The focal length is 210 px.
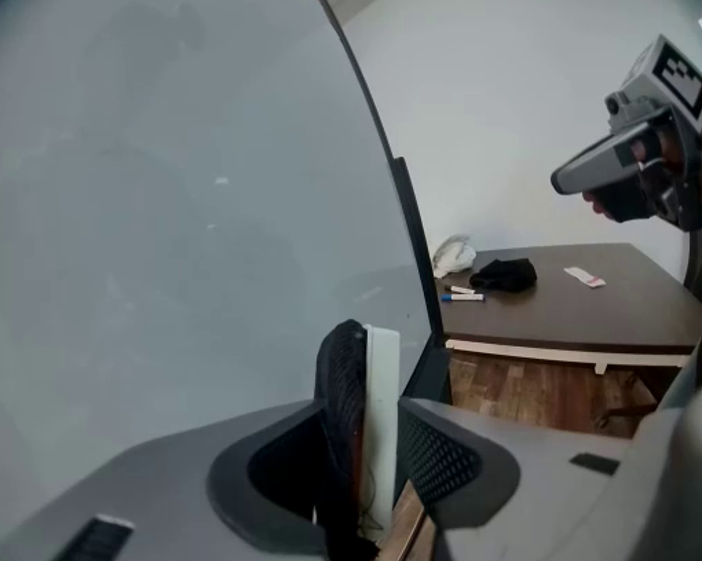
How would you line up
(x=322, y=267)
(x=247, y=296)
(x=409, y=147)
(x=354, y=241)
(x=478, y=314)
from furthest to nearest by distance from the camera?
(x=409, y=147), (x=478, y=314), (x=354, y=241), (x=322, y=267), (x=247, y=296)

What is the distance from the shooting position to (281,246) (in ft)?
0.452

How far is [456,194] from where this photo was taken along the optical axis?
105.0cm

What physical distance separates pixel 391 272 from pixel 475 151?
3.617 ft

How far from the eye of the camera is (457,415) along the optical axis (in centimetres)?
7.3

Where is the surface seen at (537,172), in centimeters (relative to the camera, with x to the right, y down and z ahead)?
(88.8, -54.7, 73.7)

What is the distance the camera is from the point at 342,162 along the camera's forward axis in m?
0.203

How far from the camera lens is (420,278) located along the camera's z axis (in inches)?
13.55

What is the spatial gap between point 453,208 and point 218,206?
123.9 centimetres

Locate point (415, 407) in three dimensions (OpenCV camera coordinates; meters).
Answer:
(0.031, 0.062, 0.087)

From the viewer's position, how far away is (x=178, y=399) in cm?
7.5

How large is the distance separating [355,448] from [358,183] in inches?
9.38

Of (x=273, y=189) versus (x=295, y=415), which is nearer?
(x=295, y=415)

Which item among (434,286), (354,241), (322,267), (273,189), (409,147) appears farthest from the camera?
(409,147)

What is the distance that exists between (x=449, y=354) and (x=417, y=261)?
16.4 centimetres

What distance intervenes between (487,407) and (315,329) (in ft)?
4.016

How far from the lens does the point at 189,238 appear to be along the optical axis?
0.303 ft

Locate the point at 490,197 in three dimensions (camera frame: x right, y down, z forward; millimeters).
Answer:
(726, -453, 934)

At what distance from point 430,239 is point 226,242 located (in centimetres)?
94.1

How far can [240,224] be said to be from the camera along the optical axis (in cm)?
11.6

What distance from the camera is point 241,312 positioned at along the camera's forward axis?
11.0 centimetres

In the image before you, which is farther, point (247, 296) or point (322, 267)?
point (322, 267)

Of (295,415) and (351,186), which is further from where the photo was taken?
(351,186)
